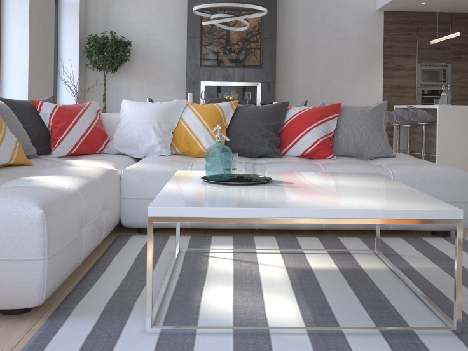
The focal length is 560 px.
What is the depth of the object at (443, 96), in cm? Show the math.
Edges: (443, 85), (443, 105)
Real size: about 26.3 cm
Apparent size = 105 - 85 = 20 px
Distance = focal length * real size / apparent size = 560 * 26.3 / 20 = 736.4 cm
